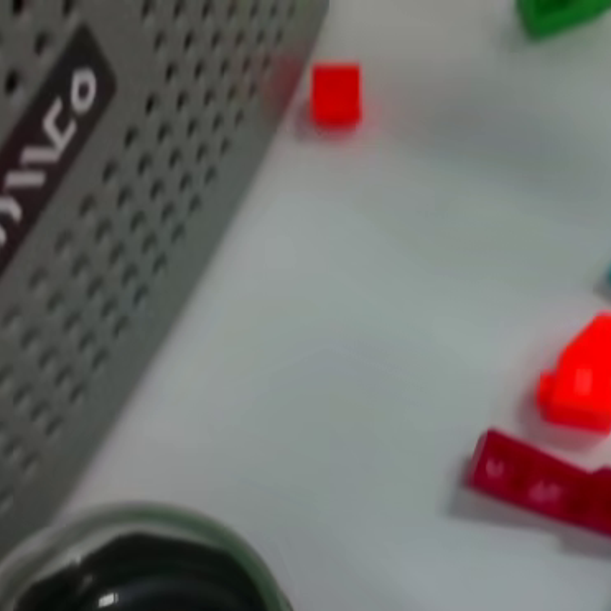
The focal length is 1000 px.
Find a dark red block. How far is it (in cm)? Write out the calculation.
Pixel: (559, 481)
Edge pixels: (550, 517), (568, 463)
Size in pixels = √((568 − 550)² + (517 − 463)²) = 57 px
Real size ≈ 1.6 cm
Distance from the camera = focal length × real size / size in pixels = 1000 × 1.6 / 57 = 28.1 cm
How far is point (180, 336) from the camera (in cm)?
30.2
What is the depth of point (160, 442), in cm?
28.9
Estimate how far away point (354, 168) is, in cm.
32.6
